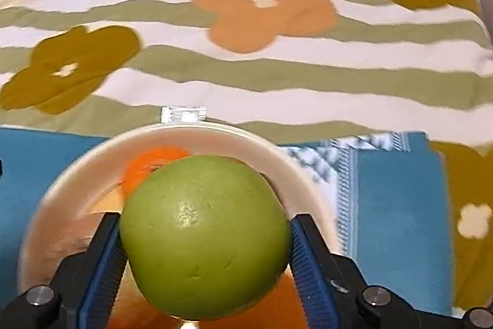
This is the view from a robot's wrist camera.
- How wide is the green apple seen at (205, 235), for grasping purposes? Tell me briefly.
- roughly 0.048 m
- I'm wondering how far the fruit bowl seen at (83, 189) is from the green apple seen at (205, 235). Tell me briefly.
- Around 0.187 m.
- depth from camera for the fruit bowl
Answer in a sentence.
- The depth is 0.261 m.
